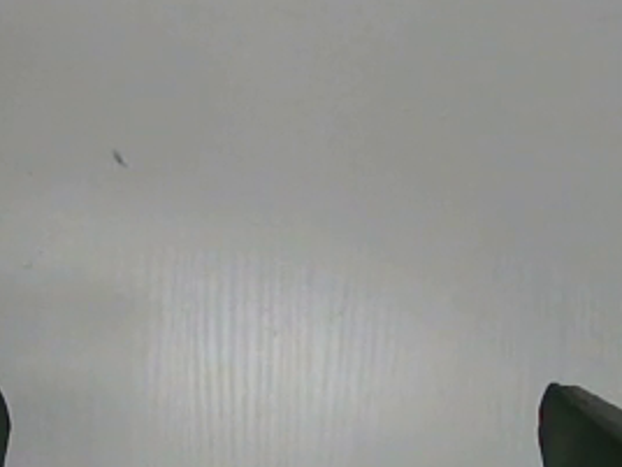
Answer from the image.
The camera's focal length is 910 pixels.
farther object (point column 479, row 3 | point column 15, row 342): point column 479, row 3
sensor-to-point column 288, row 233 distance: 353mm
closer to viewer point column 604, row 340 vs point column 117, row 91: point column 117, row 91
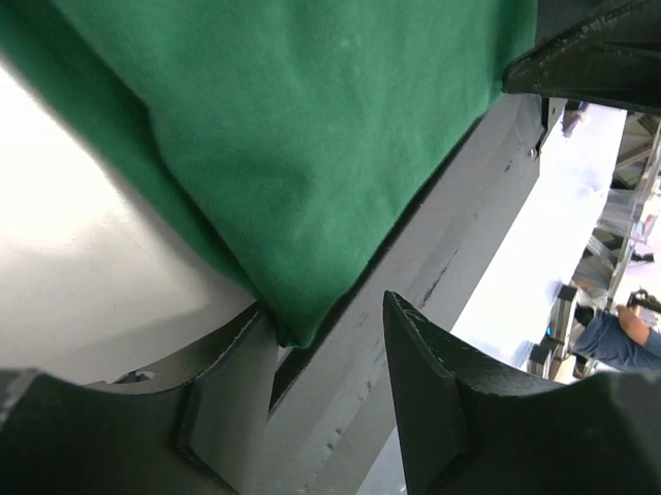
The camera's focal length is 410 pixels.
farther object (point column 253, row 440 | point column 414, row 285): point column 414, row 285
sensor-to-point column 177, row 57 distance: 79mm
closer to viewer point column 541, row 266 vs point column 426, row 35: point column 426, row 35
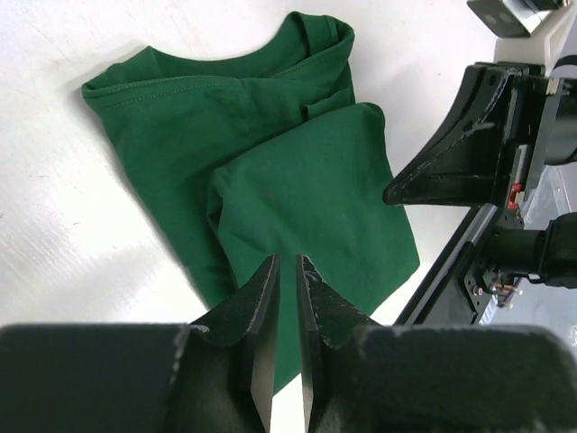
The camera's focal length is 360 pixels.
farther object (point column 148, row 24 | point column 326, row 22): point column 326, row 22
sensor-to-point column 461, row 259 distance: 466mm
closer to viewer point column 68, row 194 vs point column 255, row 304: point column 255, row 304
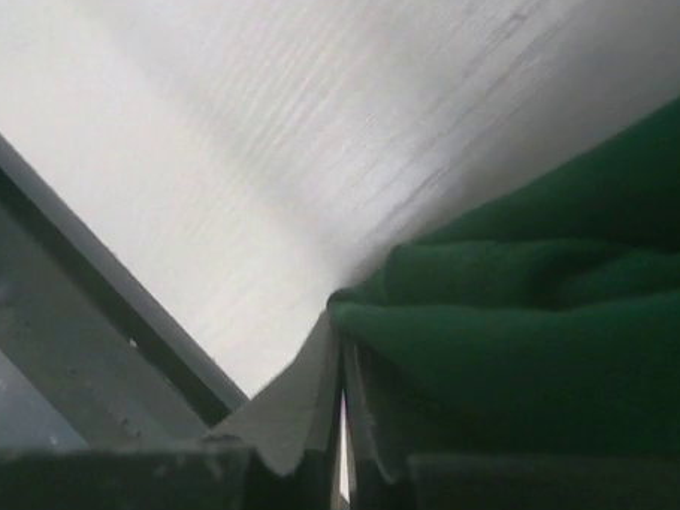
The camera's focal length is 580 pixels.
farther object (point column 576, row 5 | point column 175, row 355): point column 175, row 355
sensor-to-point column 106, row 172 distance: 176mm
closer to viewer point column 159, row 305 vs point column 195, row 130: point column 195, row 130
